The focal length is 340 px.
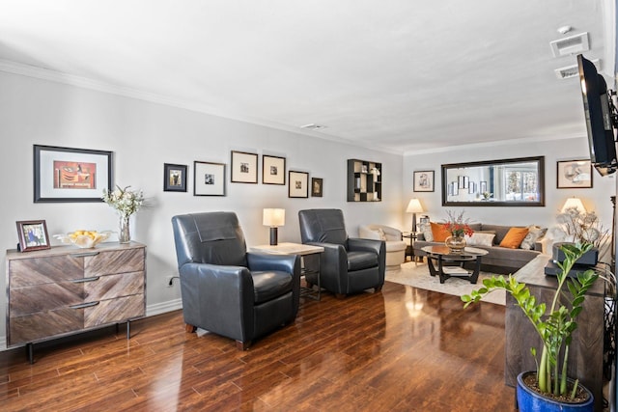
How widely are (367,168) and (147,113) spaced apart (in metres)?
4.03

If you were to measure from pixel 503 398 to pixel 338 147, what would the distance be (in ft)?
14.6

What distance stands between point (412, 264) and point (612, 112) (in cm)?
477

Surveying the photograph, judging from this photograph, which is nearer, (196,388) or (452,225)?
(196,388)

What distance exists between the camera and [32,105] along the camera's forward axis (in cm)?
291

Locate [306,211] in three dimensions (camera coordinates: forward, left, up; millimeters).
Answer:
(4801, 34, -83)

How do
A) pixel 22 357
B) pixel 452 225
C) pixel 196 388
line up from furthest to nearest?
pixel 452 225 > pixel 22 357 > pixel 196 388

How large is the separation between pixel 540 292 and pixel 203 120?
12.0 feet

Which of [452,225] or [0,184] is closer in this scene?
[0,184]

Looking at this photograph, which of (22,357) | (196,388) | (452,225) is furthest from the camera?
(452,225)

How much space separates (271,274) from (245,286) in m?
0.49

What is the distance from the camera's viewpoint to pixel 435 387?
2.21 meters

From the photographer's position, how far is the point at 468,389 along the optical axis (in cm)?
219

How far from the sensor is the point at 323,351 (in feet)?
8.97

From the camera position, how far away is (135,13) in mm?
2047

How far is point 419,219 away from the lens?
724 centimetres

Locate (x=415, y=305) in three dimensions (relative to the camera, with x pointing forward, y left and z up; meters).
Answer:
(3.93, -1.25, -1.16)

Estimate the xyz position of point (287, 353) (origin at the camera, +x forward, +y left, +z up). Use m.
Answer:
(2.70, 0.17, -1.19)

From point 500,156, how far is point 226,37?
562 centimetres

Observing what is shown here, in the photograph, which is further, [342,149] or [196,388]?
[342,149]

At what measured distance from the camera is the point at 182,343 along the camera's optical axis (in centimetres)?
290

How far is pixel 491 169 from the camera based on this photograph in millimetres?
6293

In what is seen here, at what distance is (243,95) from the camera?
3605mm
